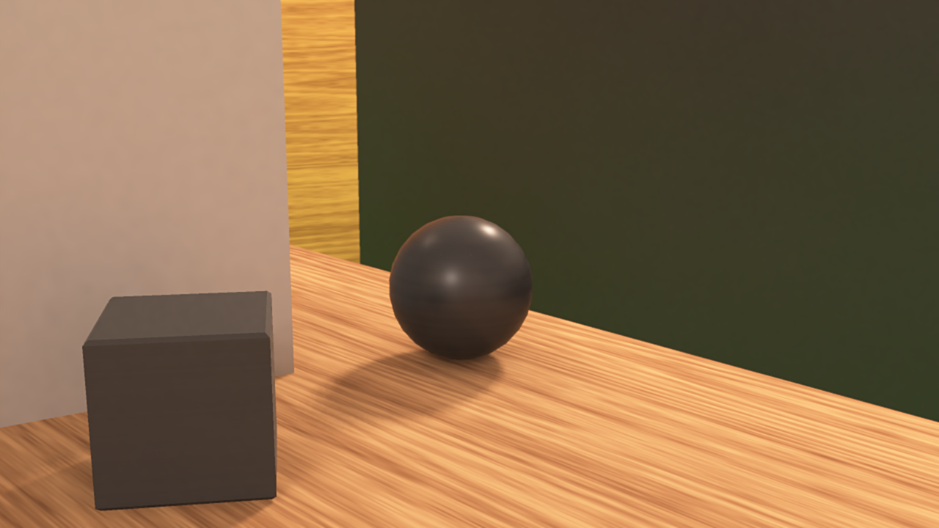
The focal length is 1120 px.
Which one is farther, camera-wise: the cube at (182, 400) or the ball at (461, 287)?
[A] the cube [B] the ball
Answer:
[B] the ball
Relative to the camera, is the spot at (95, 175) nearer than the spot at (759, 70)?
[A] No [B] Yes
Answer:
[B] Yes
How far away from the viewer does the spot at (201, 303) sit?
[A] 456 millimetres [B] 294 millimetres
Answer:
[B] 294 millimetres
what depth is the spot at (470, 58) at
[A] 974 millimetres [B] 464 millimetres
Answer:
[A] 974 millimetres
depth from camera for the spot at (372, 127)
[A] 1093 millimetres [B] 2019 millimetres
Answer:
[A] 1093 millimetres
Compared with the spot at (605, 336), is the spot at (211, 473) closer to the camera?
[A] No [B] Yes
Answer:
[B] Yes
